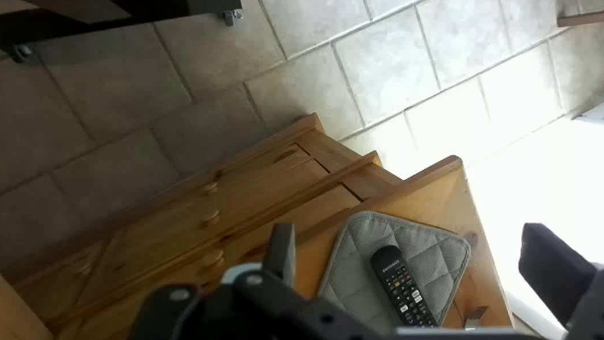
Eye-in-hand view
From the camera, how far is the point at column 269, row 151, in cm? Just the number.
126.9
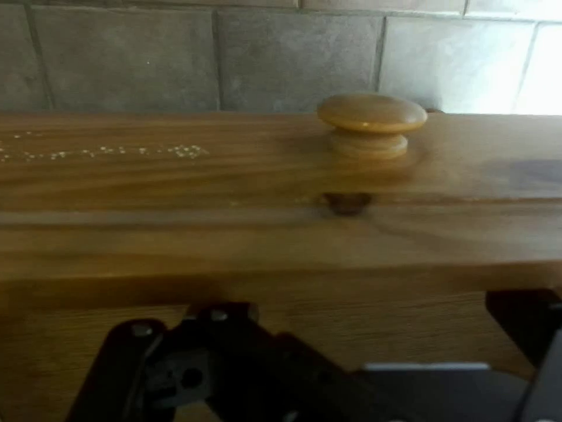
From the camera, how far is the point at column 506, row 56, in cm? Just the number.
84.1
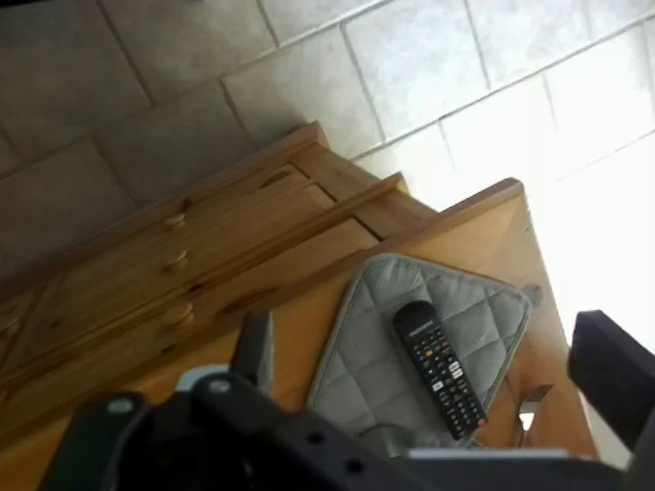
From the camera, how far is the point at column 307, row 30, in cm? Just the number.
128.1
